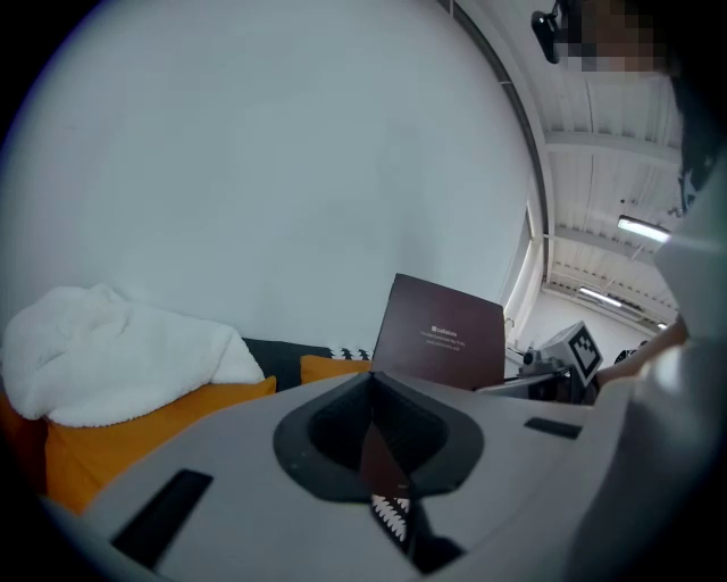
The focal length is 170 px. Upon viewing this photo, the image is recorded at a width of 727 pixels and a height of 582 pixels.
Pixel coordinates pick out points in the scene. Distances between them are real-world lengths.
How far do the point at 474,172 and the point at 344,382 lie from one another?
0.99 m

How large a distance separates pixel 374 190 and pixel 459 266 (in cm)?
57.4

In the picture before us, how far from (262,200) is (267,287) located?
194 mm

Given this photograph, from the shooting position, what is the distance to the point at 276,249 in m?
0.36

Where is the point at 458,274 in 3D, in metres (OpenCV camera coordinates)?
(0.464, -0.076, 0.785)

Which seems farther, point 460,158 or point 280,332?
point 460,158

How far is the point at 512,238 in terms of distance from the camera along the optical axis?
3.716 ft

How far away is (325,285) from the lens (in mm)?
450

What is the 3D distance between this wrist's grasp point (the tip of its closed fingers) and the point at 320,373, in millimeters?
309

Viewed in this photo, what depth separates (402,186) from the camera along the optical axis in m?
0.48

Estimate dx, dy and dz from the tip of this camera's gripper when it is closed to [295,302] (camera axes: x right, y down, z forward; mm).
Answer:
(-183, -20, 310)

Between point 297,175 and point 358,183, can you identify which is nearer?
point 297,175

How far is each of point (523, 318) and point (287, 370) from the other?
3735mm

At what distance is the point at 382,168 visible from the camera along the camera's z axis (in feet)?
1.41

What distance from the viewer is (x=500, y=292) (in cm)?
127.1

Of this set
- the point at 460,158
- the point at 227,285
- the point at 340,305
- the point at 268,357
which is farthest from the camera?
the point at 460,158

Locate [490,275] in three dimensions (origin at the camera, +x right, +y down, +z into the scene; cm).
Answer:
(87.0, -9.9, 103.2)

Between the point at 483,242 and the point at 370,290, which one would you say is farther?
the point at 483,242

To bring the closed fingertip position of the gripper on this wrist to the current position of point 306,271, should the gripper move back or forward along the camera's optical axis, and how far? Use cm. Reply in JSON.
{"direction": "forward", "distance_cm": 30.1}

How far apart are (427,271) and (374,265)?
26.1 cm

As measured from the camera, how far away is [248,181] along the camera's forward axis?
0.28 m

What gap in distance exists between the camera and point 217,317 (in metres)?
0.32

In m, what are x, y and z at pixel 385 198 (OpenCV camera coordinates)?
(0.062, -0.268, 0.465)

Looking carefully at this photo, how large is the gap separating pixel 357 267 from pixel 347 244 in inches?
2.87

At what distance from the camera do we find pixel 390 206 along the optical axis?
1.576 ft

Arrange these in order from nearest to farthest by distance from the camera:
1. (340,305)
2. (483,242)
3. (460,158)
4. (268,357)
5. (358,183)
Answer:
1. (268,357)
2. (358,183)
3. (340,305)
4. (460,158)
5. (483,242)

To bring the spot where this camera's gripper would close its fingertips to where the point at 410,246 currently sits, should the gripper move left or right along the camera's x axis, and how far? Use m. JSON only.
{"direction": "right", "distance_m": 0.150}
